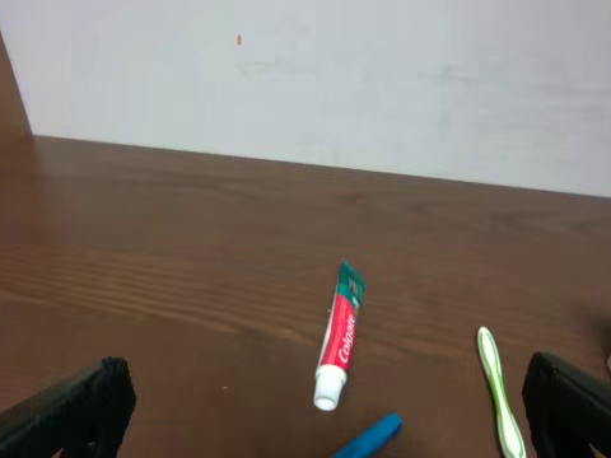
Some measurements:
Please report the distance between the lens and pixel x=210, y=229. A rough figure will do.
About 46 cm from the camera.
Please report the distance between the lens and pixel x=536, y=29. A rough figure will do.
About 48 cm from the camera.
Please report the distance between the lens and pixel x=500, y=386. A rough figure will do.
About 28 cm from the camera.
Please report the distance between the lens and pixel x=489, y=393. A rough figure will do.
About 29 cm from the camera.
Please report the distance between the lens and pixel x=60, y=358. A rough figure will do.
About 30 cm from the camera.
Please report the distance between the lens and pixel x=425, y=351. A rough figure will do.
About 32 cm from the camera.
